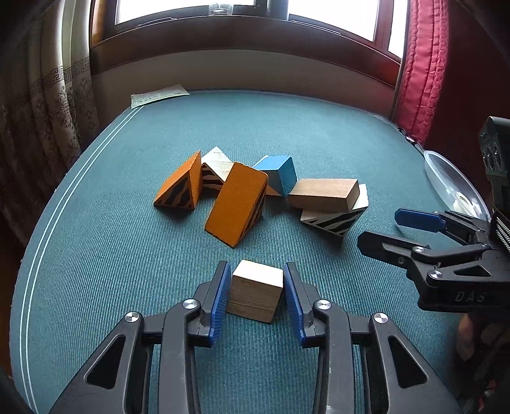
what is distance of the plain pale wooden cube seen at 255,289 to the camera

about 10.7 centimetres

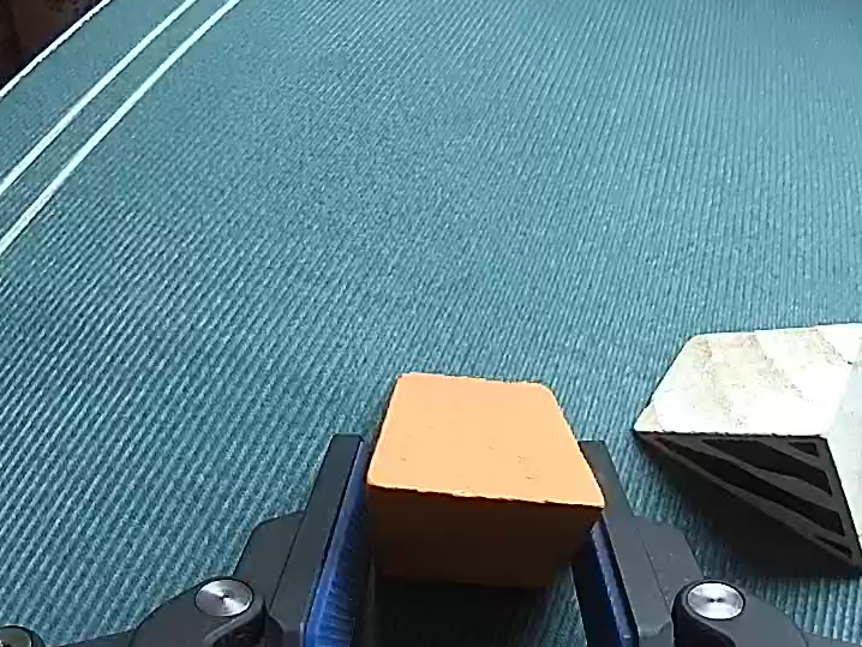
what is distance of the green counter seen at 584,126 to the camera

about 20.2 centimetres

